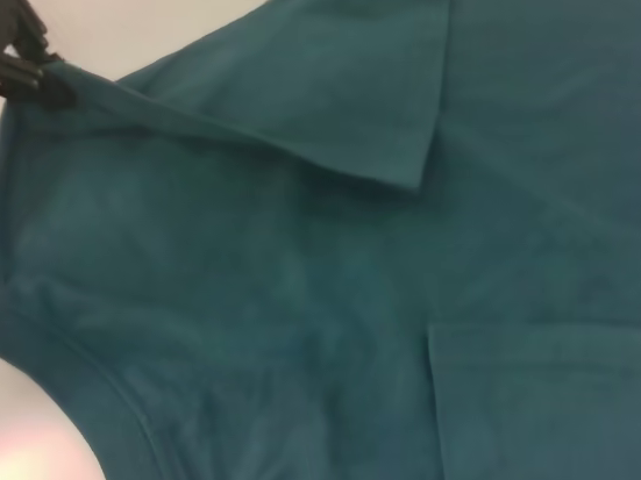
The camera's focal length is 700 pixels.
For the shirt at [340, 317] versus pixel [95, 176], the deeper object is pixel [95, 176].
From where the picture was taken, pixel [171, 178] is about 0.39 m away.
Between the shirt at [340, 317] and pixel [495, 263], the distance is 0.08 m.
